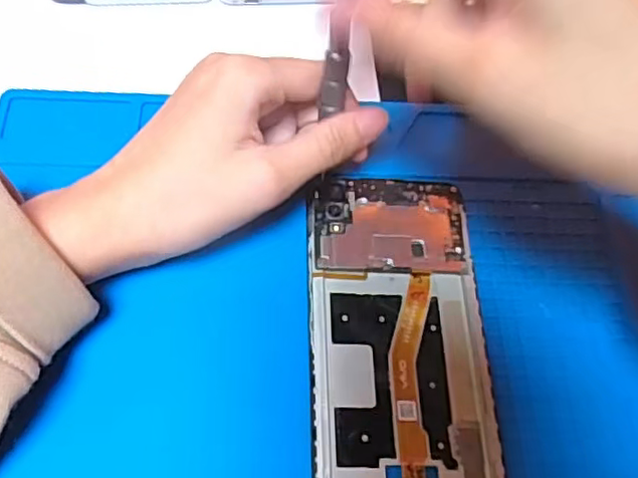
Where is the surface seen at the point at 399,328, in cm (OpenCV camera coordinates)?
(3.2, 3.6, 26.3)

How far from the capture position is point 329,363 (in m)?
0.251

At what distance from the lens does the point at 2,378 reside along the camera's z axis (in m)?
0.190

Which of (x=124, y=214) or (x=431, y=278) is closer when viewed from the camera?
(x=124, y=214)

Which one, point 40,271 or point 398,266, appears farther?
point 398,266

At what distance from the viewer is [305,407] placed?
24.7 cm

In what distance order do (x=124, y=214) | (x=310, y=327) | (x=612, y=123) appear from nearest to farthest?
(x=612, y=123), (x=124, y=214), (x=310, y=327)

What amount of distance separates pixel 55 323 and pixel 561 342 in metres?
0.203

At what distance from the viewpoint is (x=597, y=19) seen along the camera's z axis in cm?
15.8

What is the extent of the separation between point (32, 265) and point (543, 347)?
0.205m

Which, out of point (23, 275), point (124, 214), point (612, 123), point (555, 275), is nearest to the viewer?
point (612, 123)

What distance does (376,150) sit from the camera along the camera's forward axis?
29.9 cm

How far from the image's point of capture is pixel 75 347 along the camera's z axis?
0.242 meters

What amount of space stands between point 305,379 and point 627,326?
0.460 ft

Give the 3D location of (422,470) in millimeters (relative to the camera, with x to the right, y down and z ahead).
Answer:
(37, 85, 242)

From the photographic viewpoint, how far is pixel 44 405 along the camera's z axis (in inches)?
9.18

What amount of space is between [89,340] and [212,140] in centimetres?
9.6

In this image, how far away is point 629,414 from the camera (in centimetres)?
26.7

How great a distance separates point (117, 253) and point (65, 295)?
2.3 centimetres

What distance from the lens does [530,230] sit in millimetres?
294

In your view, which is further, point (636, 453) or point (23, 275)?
point (636, 453)

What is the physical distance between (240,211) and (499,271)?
124mm

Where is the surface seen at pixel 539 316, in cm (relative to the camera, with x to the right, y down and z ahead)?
(9.3, 3.2, 27.8)
